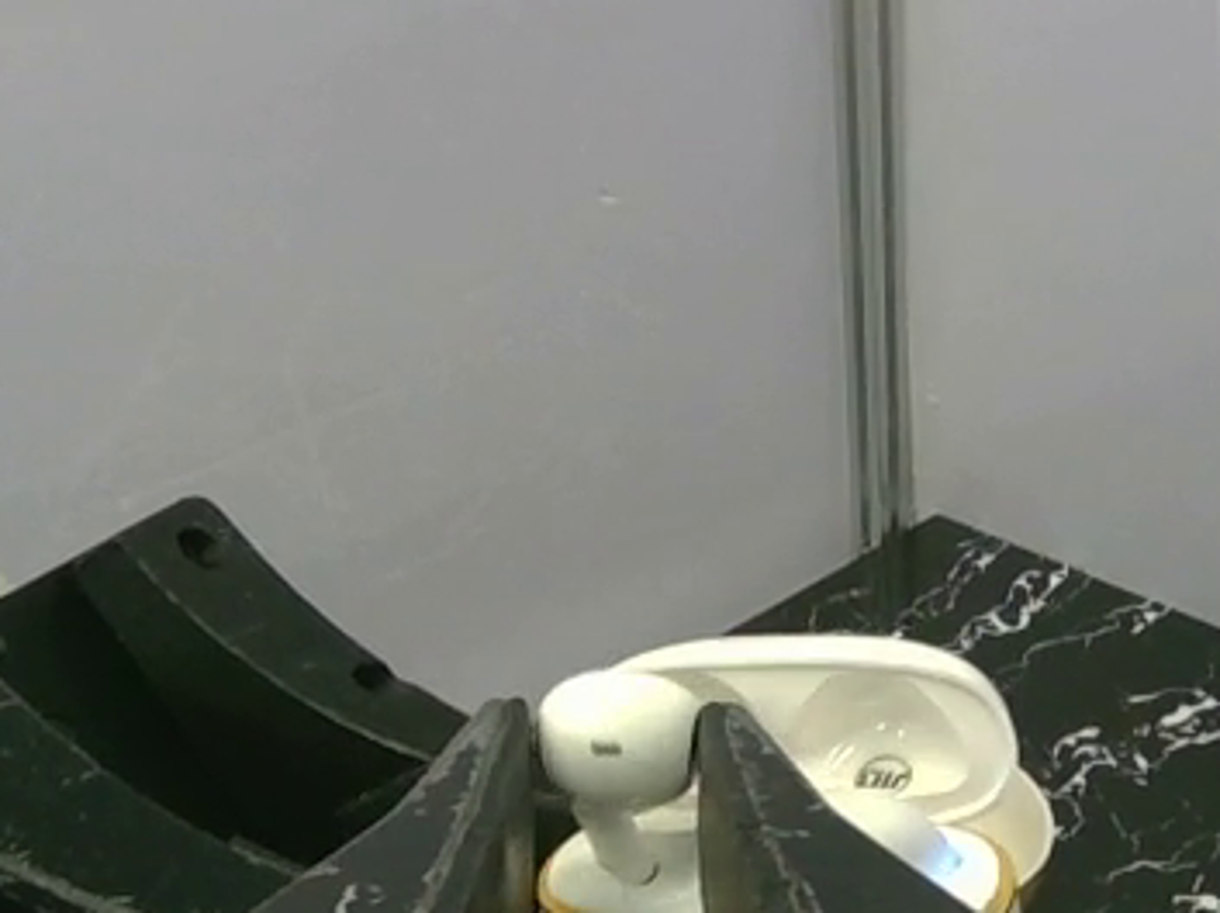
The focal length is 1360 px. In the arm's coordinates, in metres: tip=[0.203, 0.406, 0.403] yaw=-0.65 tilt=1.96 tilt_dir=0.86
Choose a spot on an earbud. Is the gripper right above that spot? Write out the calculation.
Earbud: at (613, 727)
Going straight down, the gripper lands at: (605, 730)
Error right in the image ≈ 0.001 m
Error up in the image ≈ -0.005 m
Image right, in the arm's axes = (cos(yaw), sin(yaw)) = (cos(-0.65), sin(-0.65)) = (0.796, -0.605)
Image up, in the arm's axes = (-sin(yaw), cos(yaw)) = (0.605, 0.796)
Move = error right × image right + error up × image up = 0.001 × (0.796, -0.605) + (-0.005) × (0.605, 0.796) = (-0.002, -0.005) m
Target = tip + move = (0.203, 0.406) + (-0.002, -0.005) = (0.201, 0.401) m
Distance to move = √((-0.002)² + (-0.005)²) = 0.005 m
Lined up (within 0.02 m)? 0.005 < 0.02, so yes
